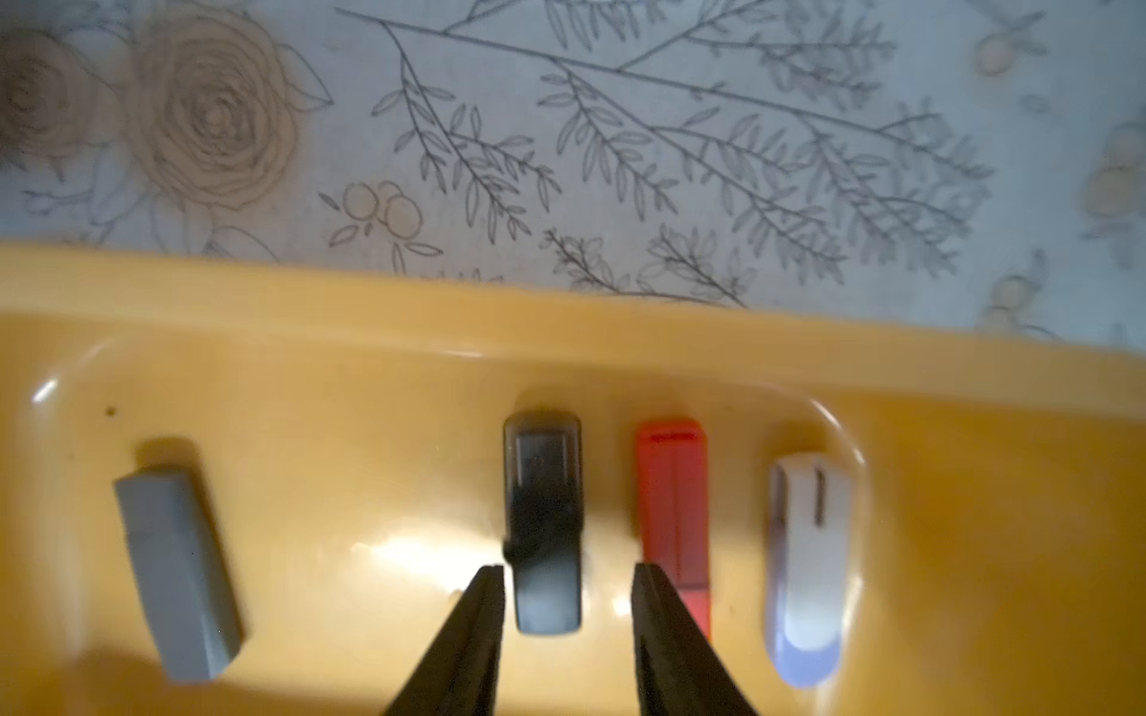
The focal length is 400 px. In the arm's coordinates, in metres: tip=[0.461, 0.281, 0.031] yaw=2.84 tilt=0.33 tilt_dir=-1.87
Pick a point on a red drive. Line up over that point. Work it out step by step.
Red drive: at (670, 443)
Spot straight below the gripper: (570, 570)
Error right in the image ≈ 0.024 m
Error up in the image ≈ 0.031 m
Image right, in the arm's axes = (cos(yaw), sin(yaw)) = (cos(2.84), sin(2.84)) = (-0.955, 0.297)
Image up, in the arm's axes = (-sin(yaw), cos(yaw)) = (-0.297, -0.955)
Move = error right × image right + error up × image up = 0.024 × (-0.955, 0.297) + 0.031 × (-0.297, -0.955) = (-0.032, -0.022) m
Goal = tip + move = (0.461, 0.281) + (-0.032, -0.022) = (0.429, 0.259) m
Distance to move = √((-0.032)² + (-0.022)²) = 0.039 m
Already lined up (within 0.02 m)? 0.039 ≥ 0.02, so no
